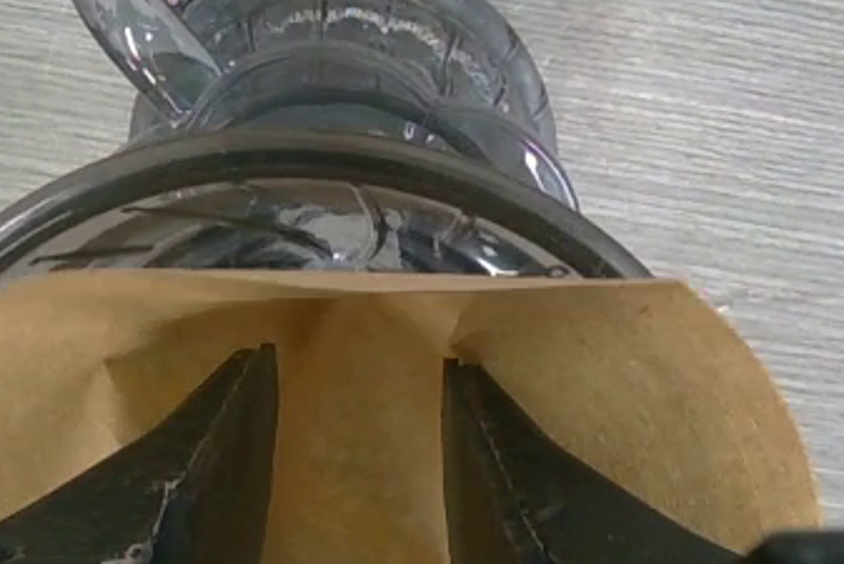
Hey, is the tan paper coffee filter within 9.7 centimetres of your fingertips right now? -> yes
